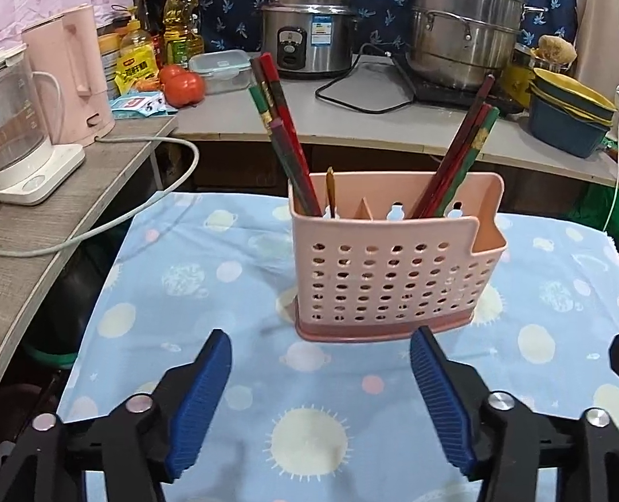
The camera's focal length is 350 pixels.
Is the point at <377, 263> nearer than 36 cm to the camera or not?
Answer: Yes.
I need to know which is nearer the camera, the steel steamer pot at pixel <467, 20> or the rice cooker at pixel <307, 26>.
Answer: steel steamer pot
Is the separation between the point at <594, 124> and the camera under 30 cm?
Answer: No.
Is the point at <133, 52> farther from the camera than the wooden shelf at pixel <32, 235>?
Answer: Yes.
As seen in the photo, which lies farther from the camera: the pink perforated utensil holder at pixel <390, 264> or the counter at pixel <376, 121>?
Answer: counter
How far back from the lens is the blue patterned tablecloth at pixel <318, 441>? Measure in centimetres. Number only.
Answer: 26
